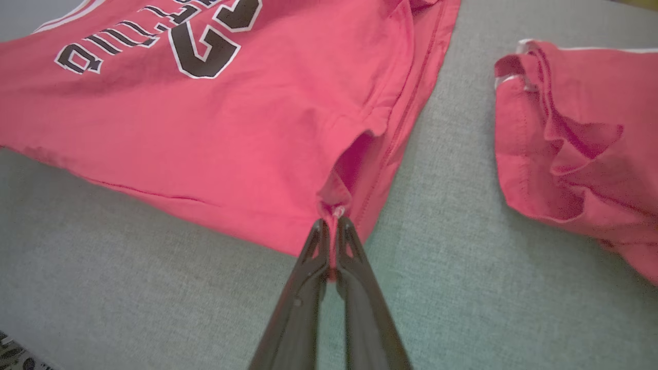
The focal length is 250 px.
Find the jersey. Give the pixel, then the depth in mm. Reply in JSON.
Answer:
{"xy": [205, 118], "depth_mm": 173}

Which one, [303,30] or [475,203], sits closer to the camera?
[475,203]

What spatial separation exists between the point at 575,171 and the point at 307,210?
13.6cm

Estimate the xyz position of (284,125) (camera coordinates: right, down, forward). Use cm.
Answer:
(-2.8, -5.0, 15.7)

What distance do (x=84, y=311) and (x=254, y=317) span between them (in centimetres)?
13.4

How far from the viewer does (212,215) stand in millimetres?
140

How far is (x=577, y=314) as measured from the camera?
140 millimetres

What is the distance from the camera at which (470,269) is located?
0.152 metres

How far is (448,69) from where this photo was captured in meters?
0.198

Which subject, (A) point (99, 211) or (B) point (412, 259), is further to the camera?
(A) point (99, 211)

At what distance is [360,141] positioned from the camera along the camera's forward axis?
0.151m

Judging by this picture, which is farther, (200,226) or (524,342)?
(200,226)

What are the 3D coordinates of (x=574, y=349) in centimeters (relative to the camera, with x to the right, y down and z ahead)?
(13.8, 8.2, 13.5)

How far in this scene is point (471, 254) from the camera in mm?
155

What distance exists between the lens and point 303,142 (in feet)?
0.484

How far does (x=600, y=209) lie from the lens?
116mm

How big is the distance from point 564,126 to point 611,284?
10.0 cm

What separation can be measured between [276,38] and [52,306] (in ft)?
0.891
